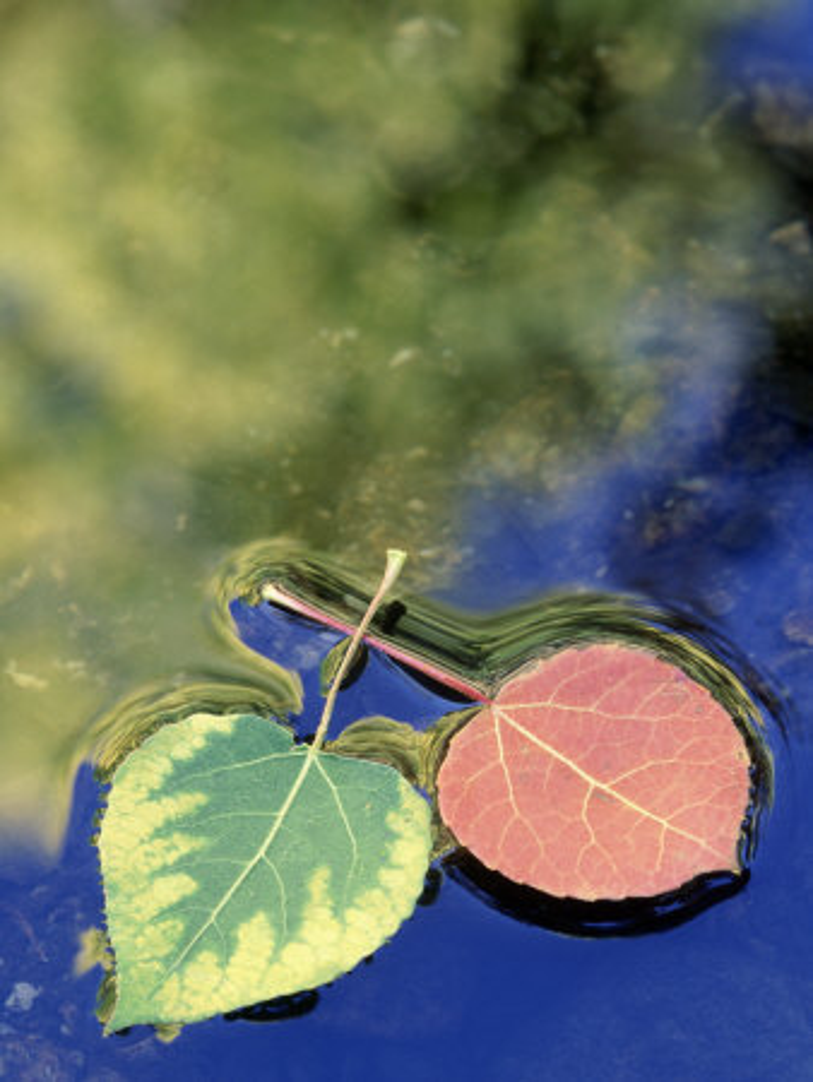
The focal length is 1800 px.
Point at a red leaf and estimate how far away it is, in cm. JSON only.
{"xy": [600, 777], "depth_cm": 26.9}
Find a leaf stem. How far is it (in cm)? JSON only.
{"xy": [357, 640], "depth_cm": 28.9}
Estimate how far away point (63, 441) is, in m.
0.329
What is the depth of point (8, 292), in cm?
35.0
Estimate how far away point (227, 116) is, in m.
0.382
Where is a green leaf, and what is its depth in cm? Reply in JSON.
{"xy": [251, 866], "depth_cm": 26.0}
